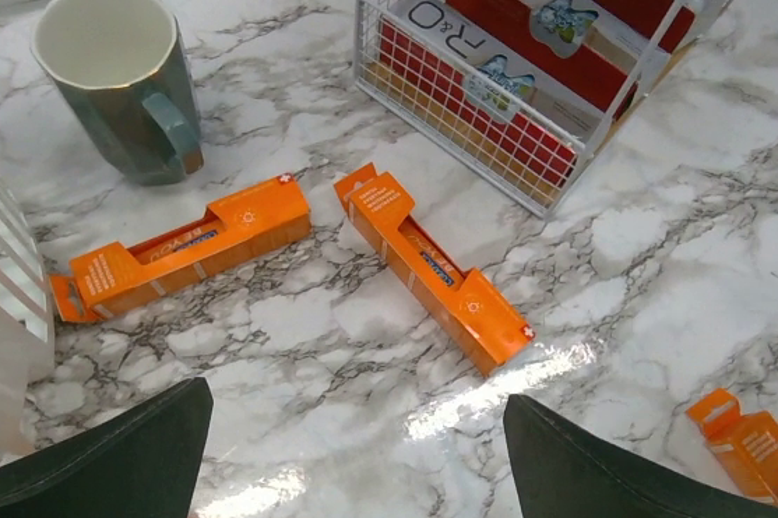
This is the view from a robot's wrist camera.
Which border of the image, left or right, is farther from the grey-green mug @ (111, 52)?
Right
If the gripper swept sideways toward the grey-green mug @ (111, 52), which of its sides, right or left, would the gripper reach last, as seen from the camera?
Left
